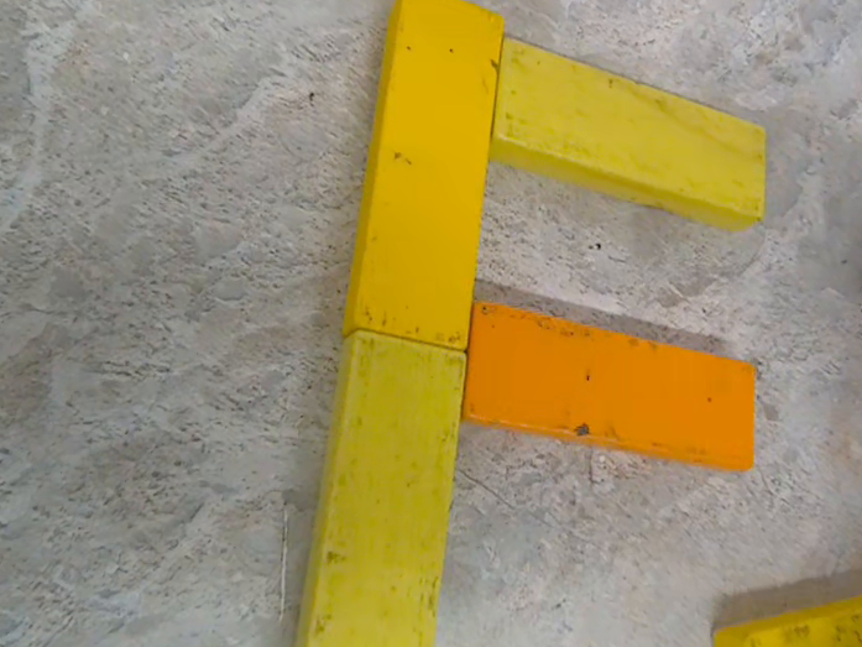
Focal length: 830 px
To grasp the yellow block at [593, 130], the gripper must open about 0.031 m.
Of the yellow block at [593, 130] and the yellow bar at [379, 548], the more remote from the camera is the yellow block.
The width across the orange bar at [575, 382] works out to 0.027 m.
